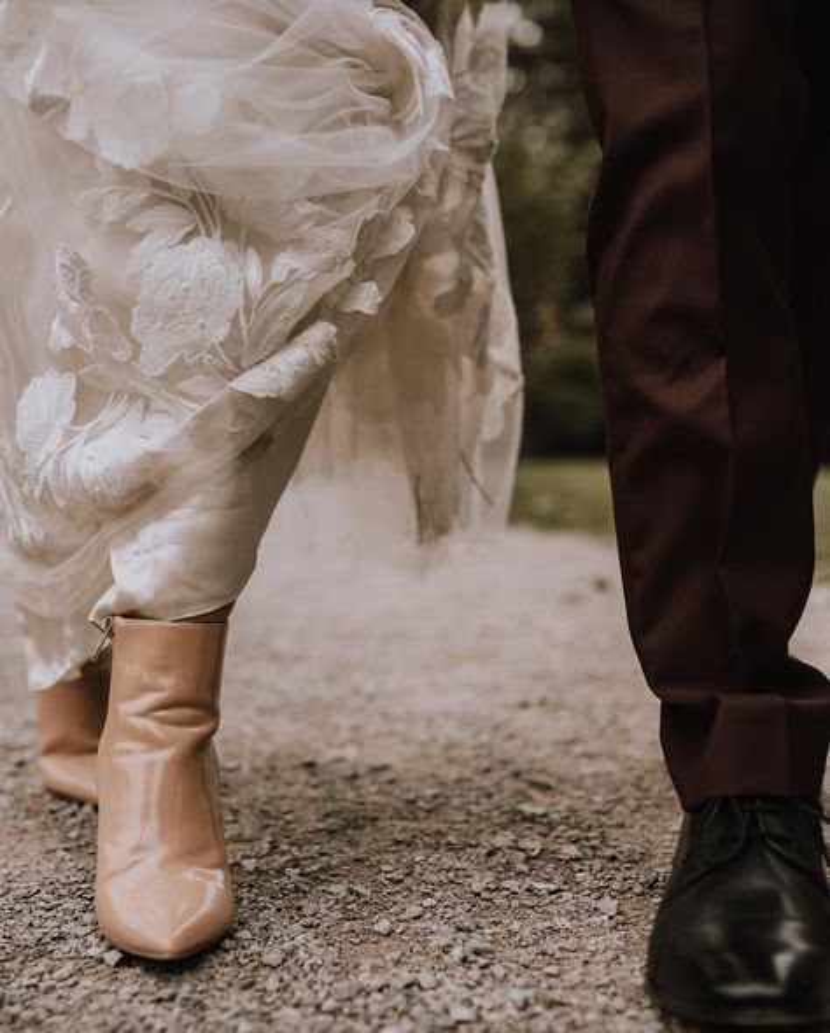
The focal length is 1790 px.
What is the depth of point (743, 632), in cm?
106.9
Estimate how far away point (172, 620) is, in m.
1.19
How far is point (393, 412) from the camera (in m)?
1.51
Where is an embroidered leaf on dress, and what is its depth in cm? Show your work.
Pixel: (293, 365)
Opposite edges: (242, 393), (337, 335)
Span in the image = √((337 − 242)² + (393 − 335)²) = 111 px
Real span ≈ 7.4 cm
Distance from the camera = focal length × real span / span in the image = 1790 × 7.4 / 111 = 119.3 cm
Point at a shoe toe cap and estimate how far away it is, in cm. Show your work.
Pixel: (165, 913)
Opposite edges: (98, 914), (235, 909)
Span in the image = √((235 − 98)² + (914 − 909)²) = 137 px
Real span ≈ 8.6 cm
Distance from the camera = focal length × real span / span in the image = 1790 × 8.6 / 137 = 112.4 cm
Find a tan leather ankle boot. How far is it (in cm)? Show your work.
Pixel: (161, 794)
Opposite edges: (161, 958), (165, 622)
Span in the image = √((165 − 161)² + (958 − 622)²) = 336 px
Real span ≈ 22.1 cm
Distance from the camera = focal length × real span / span in the image = 1790 × 22.1 / 336 = 117.7 cm
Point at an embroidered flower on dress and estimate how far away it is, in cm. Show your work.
Pixel: (186, 303)
Opposite edges: (147, 372), (221, 242)
Span in the image = √((221 − 147)² + (372 − 242)²) = 150 px
Real span ≈ 9.8 cm
Distance from the camera = focal length × real span / span in the image = 1790 × 9.8 / 150 = 116.9 cm
